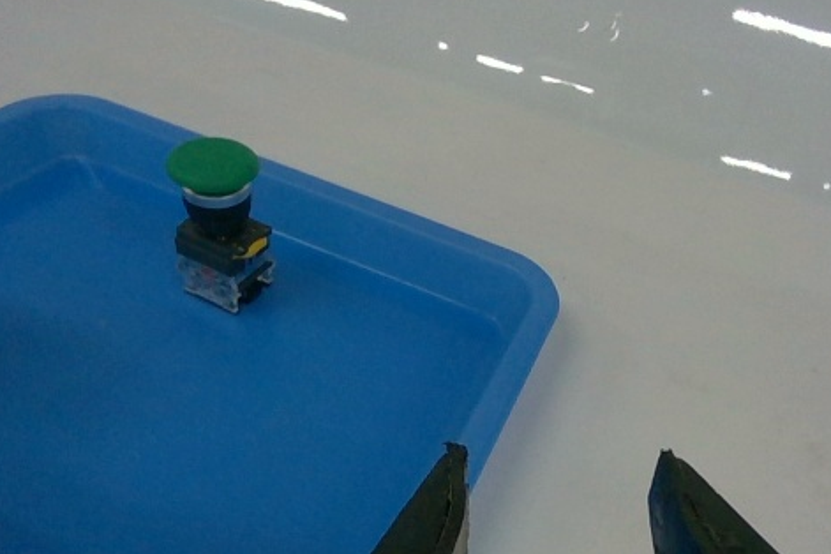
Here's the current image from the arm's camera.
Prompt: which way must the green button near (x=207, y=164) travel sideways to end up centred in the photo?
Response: right

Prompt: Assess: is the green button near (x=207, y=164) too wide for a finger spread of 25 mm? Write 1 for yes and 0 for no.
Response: 1

